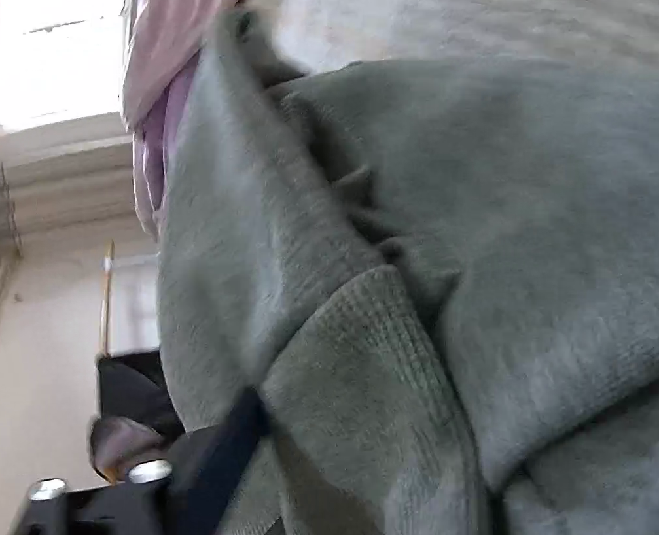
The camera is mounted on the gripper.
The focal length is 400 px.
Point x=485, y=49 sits 4.3 inches from the camera.
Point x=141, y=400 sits 64.1 inches from the camera.
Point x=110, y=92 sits 102.7 inches from the camera.
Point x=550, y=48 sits 3.4 inches from the camera.
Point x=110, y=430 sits 56.8 inches from the camera.
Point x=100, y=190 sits 110.6 inches from the camera.
